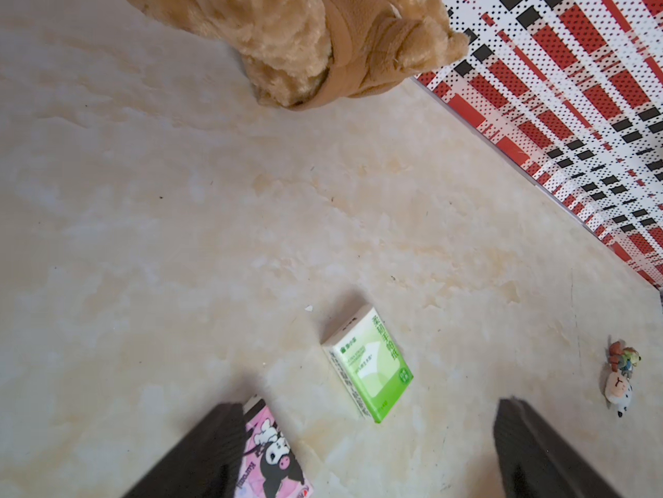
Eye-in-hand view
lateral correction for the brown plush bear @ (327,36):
3cm to the left
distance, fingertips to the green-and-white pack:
21cm
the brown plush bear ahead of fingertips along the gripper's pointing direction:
23cm
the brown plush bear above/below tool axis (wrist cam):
8cm up
